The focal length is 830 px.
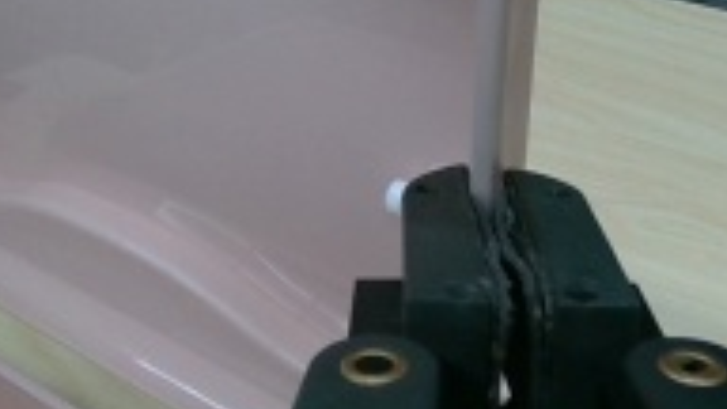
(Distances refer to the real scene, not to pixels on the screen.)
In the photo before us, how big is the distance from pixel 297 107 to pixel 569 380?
0.089 meters

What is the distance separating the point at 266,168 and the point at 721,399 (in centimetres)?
11.8

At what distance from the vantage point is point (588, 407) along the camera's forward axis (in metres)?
0.075

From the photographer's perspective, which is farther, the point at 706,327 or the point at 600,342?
the point at 706,327

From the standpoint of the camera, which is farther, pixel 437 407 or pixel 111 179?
pixel 111 179

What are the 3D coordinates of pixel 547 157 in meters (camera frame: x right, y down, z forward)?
(0.094, -0.024, 0.414)

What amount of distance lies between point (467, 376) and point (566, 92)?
386mm

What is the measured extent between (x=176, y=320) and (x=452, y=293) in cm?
13.9

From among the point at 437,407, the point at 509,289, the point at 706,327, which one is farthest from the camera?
the point at 706,327

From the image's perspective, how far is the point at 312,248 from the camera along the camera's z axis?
17.2cm

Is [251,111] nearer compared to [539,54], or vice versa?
[251,111]

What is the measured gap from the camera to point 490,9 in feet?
0.274

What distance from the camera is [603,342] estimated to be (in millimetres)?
74

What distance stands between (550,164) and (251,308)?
0.254 m

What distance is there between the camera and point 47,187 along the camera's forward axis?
8.59 inches

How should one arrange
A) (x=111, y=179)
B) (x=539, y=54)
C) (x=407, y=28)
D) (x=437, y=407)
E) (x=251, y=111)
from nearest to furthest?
(x=437, y=407) → (x=407, y=28) → (x=251, y=111) → (x=111, y=179) → (x=539, y=54)

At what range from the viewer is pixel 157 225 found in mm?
201

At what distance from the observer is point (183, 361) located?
0.203 metres

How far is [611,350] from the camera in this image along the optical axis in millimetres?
74

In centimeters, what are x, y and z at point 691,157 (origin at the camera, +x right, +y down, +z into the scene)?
(16.4, -2.4, 40.1)

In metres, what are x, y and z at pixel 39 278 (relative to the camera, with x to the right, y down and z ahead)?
(-0.085, 0.019, 0.223)

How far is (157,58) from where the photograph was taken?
0.172 metres
